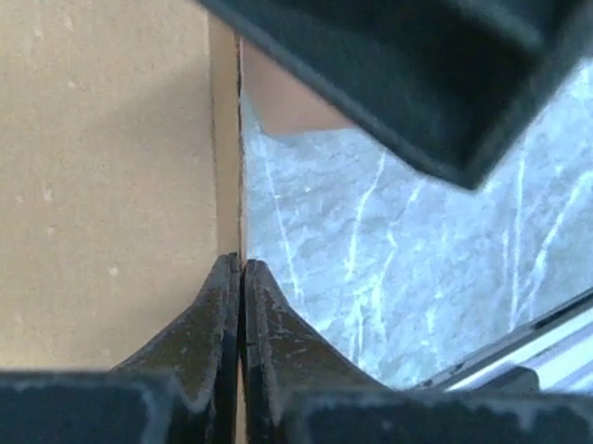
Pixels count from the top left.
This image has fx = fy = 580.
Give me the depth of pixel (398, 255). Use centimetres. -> 33.5
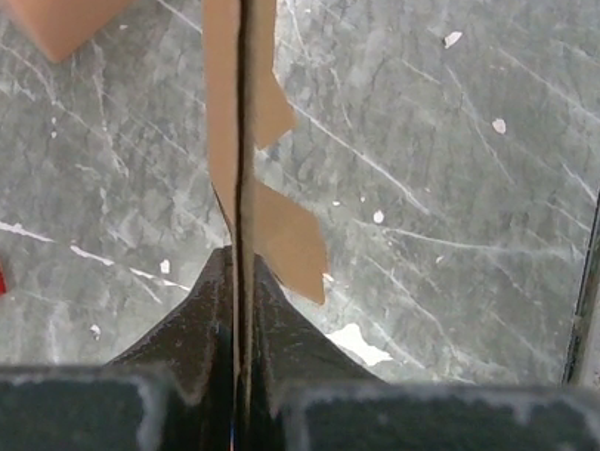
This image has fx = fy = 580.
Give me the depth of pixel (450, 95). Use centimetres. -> 40.6
